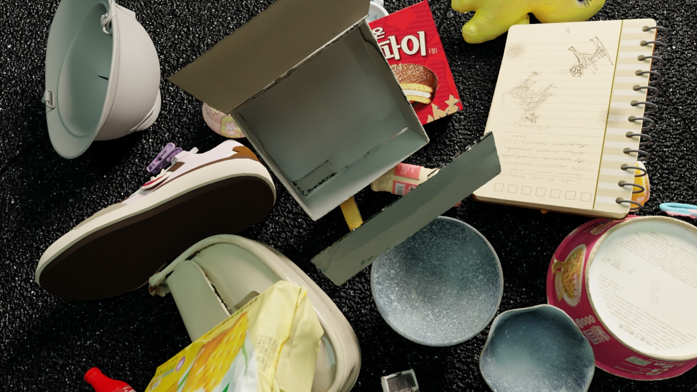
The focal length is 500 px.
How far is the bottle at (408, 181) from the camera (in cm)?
59.1
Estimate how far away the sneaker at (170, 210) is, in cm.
60.7
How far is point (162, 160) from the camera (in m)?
0.652
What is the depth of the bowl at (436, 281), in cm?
54.7
